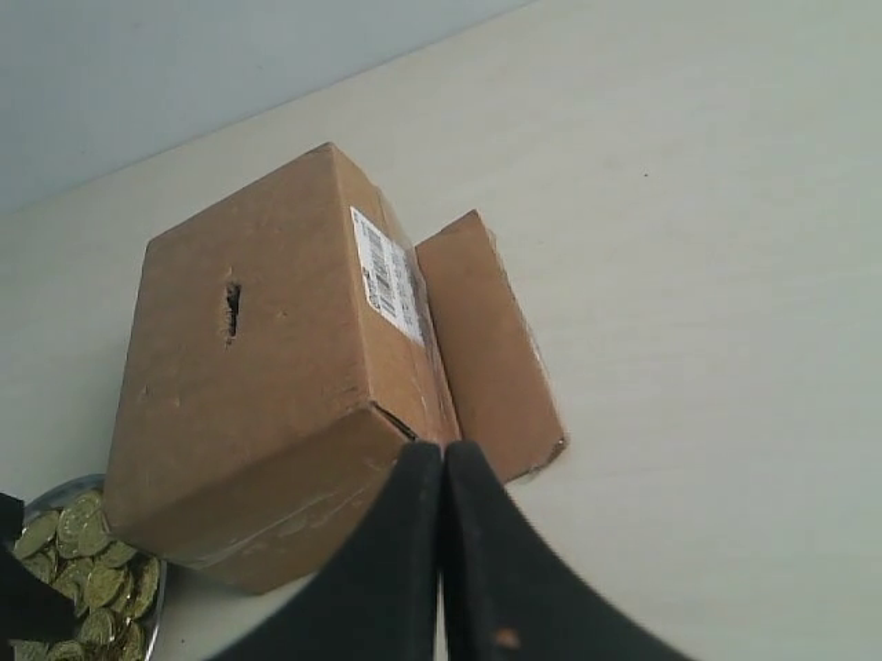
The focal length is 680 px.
Operator: Please identify whether the white label or the box located at (285, 365) is farther from the gripper's fingertips.
Robot: the white label
Operator: If the gripper moves to the left, does it get farther from the gold coin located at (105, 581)? (Y/N)
Robot: N
Operator: Picture-wise, does getting the gold coin to the white label require moving it down or up?
Robot: up
Operator: gripper goes 6 inches forward, fingertips past the gold coin? (Y/N)
Robot: N
